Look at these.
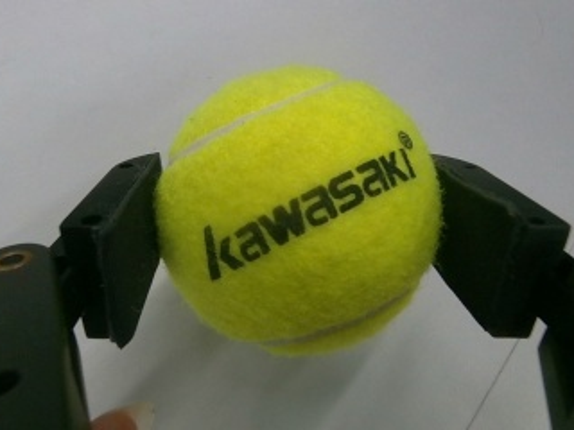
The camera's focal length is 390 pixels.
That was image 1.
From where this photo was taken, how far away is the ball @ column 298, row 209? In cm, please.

~7.7 cm

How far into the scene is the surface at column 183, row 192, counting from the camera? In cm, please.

~8.5 cm

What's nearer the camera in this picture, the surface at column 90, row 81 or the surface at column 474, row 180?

the surface at column 474, row 180

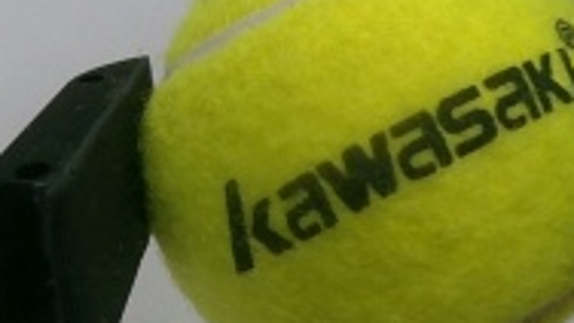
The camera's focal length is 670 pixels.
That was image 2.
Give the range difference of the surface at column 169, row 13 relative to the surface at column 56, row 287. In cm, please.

~17.4 cm

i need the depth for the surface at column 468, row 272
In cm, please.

~7.7 cm

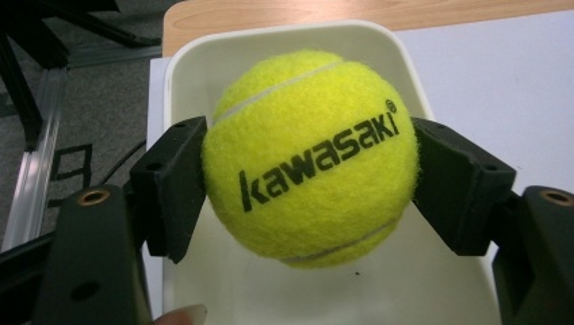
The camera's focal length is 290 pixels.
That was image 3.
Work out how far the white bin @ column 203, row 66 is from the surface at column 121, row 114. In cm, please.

~106.0 cm

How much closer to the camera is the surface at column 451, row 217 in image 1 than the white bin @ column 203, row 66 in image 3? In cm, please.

3.2 cm

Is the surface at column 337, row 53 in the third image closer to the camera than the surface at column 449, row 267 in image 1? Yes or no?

no

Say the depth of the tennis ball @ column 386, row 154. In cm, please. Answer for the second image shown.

~7.6 cm

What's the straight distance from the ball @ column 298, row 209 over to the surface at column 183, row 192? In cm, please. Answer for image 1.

~2.7 cm

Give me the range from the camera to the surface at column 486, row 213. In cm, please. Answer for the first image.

~8.7 cm

